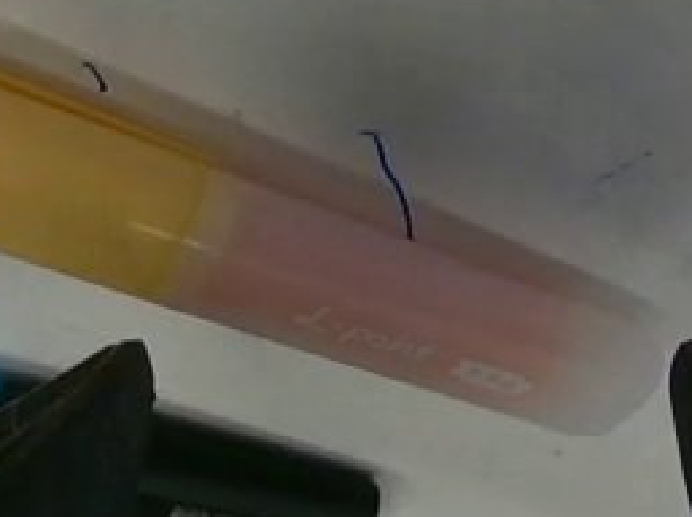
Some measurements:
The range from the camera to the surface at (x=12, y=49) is 143 mm.
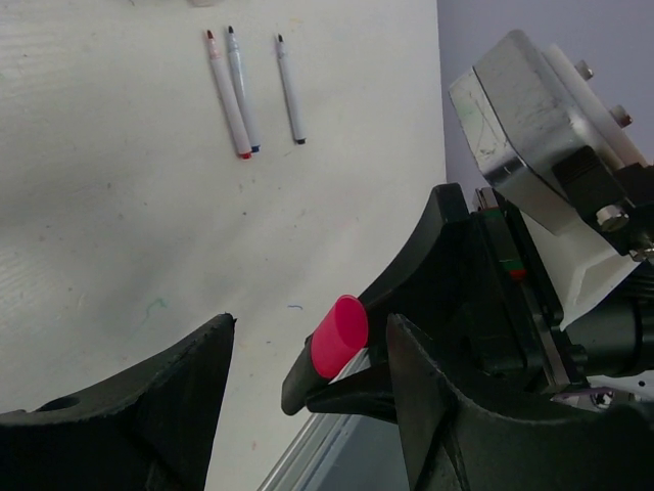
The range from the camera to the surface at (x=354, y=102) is 428 mm.
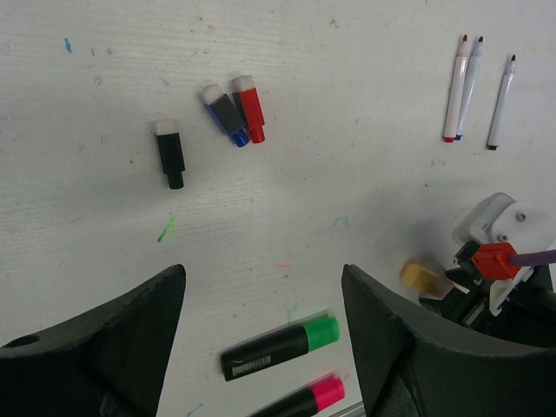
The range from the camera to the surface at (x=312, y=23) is 221 mm.
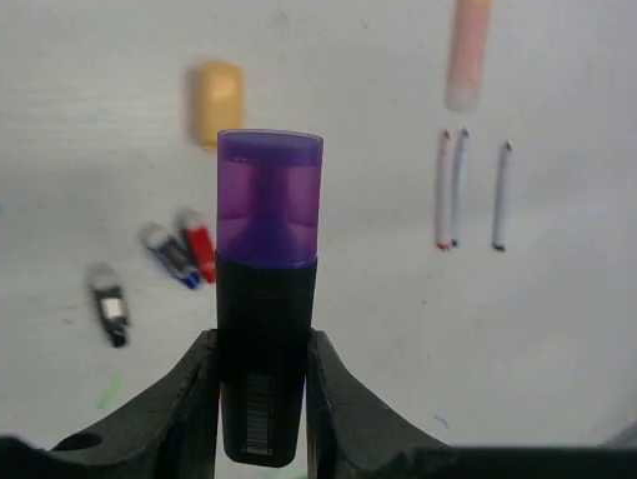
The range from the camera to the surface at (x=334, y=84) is 305 mm.
